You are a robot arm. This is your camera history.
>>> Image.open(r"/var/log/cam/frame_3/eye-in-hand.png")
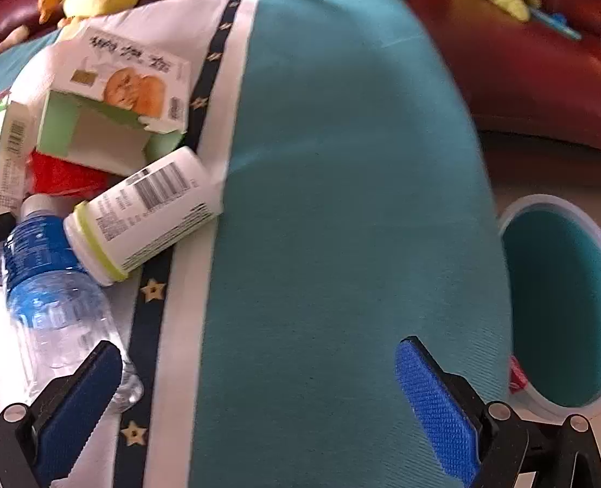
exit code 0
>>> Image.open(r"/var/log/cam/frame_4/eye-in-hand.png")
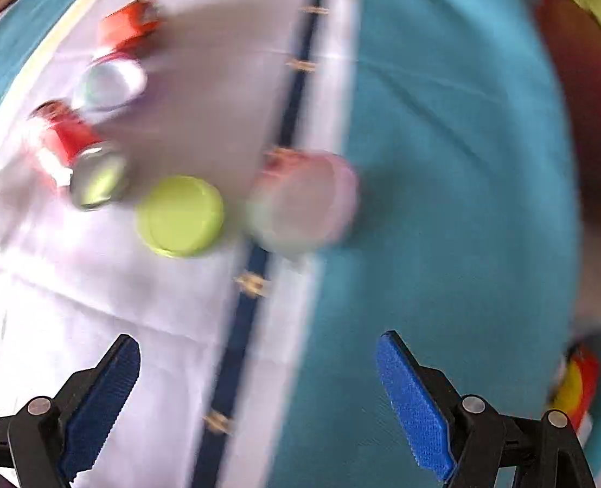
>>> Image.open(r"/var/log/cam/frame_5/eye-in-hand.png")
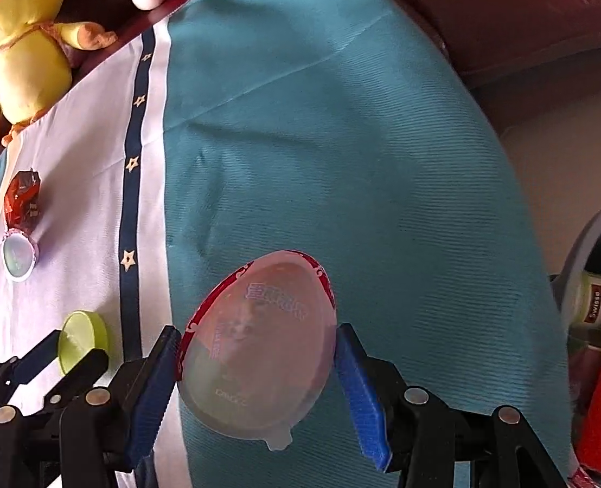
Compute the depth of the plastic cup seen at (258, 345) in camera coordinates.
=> I'd estimate 10.9 centimetres.
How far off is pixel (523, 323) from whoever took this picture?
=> Looks like 11.8 centimetres.
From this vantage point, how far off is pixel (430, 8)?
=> 32.0 centimetres or so.
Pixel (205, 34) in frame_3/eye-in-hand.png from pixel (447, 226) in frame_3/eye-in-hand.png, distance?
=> Roughly 36.4 centimetres in a straight line.
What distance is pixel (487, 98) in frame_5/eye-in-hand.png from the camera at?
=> 42.7 centimetres, roughly.
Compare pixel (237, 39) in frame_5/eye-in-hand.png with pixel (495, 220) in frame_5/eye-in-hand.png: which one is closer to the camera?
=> I'd say pixel (495, 220) in frame_5/eye-in-hand.png.
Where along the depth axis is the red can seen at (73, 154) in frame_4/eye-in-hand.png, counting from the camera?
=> Roughly 16.7 centimetres from the viewpoint.
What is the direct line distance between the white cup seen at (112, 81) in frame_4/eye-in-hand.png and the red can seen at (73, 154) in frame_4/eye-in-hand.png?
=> ~11.3 centimetres
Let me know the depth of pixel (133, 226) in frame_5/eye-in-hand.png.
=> 22.3 centimetres or so.
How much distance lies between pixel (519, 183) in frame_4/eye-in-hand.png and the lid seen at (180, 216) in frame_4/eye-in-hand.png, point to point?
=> My estimate is 25.0 centimetres.
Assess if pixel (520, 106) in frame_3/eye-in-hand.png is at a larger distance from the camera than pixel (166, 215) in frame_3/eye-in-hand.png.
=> yes
